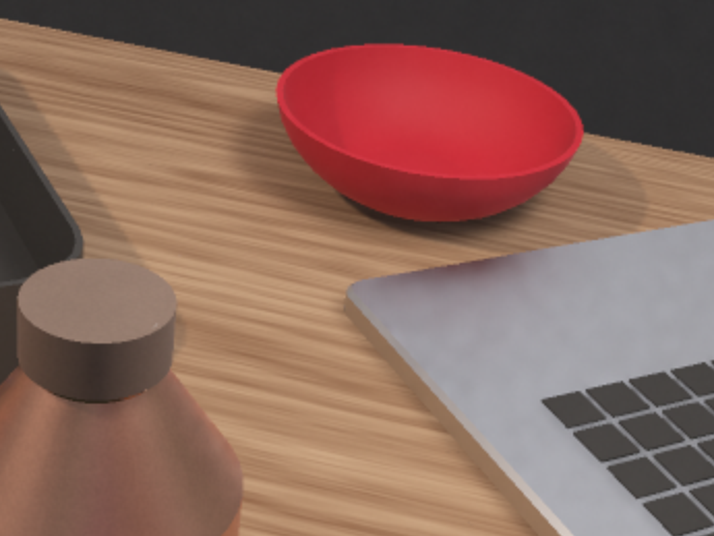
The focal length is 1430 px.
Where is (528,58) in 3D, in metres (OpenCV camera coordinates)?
(0.313, -0.381, 2.623)

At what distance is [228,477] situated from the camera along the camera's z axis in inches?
11.52

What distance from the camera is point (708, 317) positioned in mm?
554

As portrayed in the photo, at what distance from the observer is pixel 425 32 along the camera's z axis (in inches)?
105.24

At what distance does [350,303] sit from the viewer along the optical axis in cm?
53.6

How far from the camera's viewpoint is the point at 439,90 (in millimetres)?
681

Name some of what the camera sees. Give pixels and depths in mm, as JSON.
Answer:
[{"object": "bowl", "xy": [427, 129], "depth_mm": 676}]

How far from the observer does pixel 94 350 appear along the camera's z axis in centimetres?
26.1

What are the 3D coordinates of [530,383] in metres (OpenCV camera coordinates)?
(0.061, 0.040, 0.500)

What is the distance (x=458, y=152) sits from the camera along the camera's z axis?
0.67 meters

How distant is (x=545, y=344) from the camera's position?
52.3 centimetres
